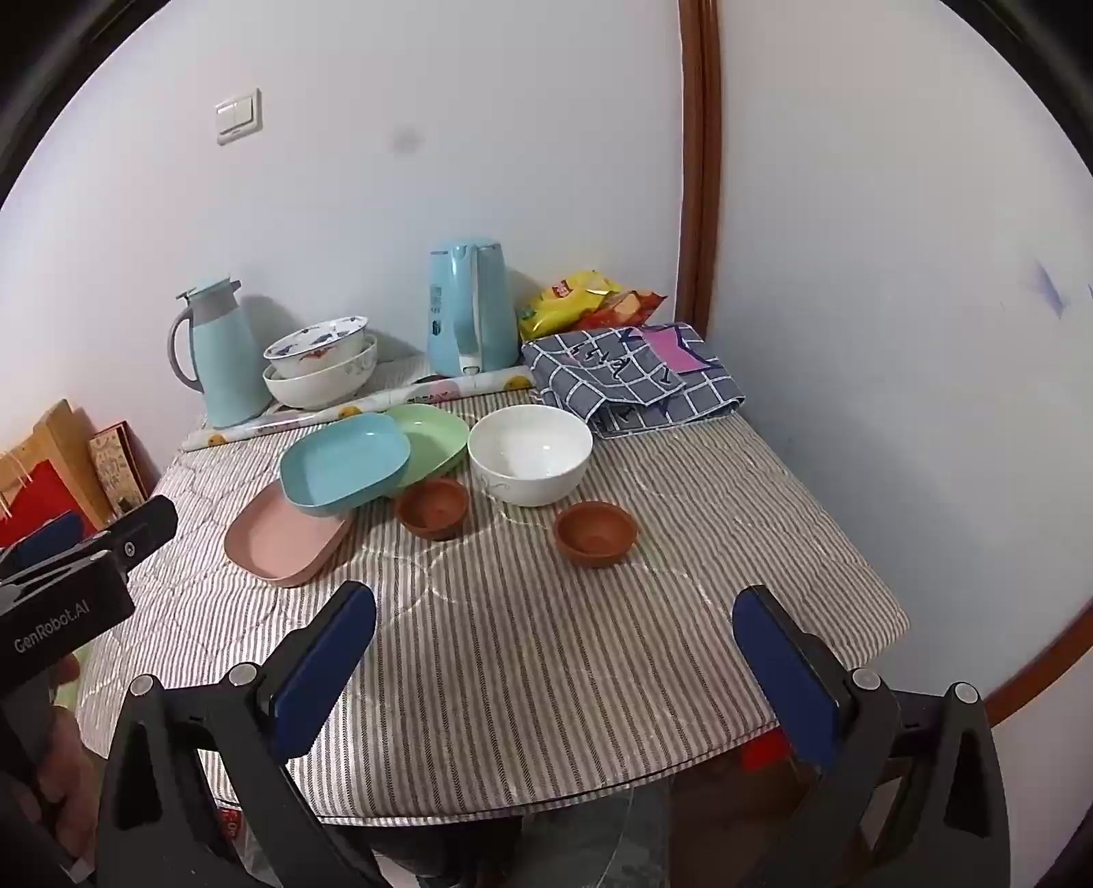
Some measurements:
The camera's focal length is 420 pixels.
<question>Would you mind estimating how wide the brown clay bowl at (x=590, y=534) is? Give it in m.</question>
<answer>Approximately 0.073 m.</answer>
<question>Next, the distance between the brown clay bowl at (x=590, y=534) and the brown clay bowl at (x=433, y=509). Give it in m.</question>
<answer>0.156 m or so.</answer>
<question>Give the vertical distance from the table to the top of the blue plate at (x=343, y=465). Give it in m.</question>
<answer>It reaches 0.061 m.</answer>
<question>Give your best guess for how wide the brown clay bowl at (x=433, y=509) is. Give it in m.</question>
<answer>Probably around 0.071 m.</answer>
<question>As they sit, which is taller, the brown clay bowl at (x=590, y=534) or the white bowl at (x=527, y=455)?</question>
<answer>It's the white bowl.</answer>
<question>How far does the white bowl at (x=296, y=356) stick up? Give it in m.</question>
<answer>Its top is 0.110 m up.</answer>
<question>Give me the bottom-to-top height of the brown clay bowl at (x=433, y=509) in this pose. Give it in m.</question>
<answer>It's 0.027 m tall.</answer>
